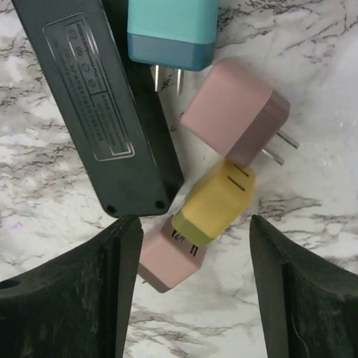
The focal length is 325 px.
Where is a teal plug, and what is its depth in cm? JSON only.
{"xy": [171, 30], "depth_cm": 15.3}
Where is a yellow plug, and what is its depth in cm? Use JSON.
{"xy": [215, 203], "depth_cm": 17.8}
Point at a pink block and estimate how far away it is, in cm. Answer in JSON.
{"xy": [167, 257], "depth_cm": 22.6}
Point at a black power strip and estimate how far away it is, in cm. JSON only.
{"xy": [104, 112], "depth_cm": 17.8}
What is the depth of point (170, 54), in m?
0.159
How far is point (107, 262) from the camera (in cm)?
10.0
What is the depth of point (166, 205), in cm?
19.9
